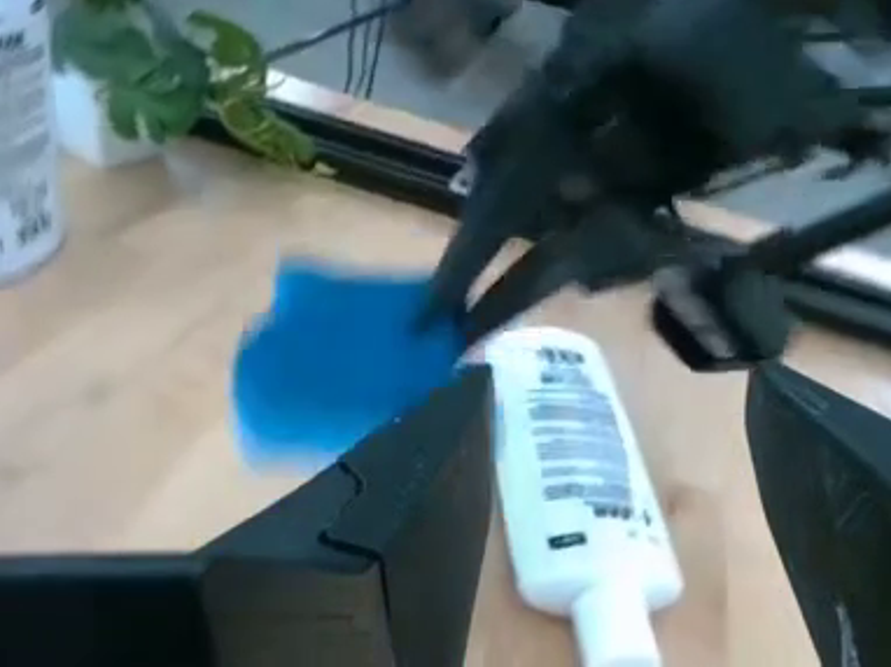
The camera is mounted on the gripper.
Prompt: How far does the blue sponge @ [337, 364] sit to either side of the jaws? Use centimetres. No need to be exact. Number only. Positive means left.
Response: +7

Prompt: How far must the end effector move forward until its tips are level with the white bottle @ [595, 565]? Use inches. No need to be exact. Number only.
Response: 5

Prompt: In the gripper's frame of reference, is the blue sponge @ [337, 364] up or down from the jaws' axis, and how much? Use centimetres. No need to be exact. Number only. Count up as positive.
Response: -5

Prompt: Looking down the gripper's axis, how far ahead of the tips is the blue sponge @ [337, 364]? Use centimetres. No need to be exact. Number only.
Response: 10

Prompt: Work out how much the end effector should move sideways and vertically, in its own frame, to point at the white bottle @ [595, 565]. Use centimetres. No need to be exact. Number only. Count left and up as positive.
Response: [-1, -15]

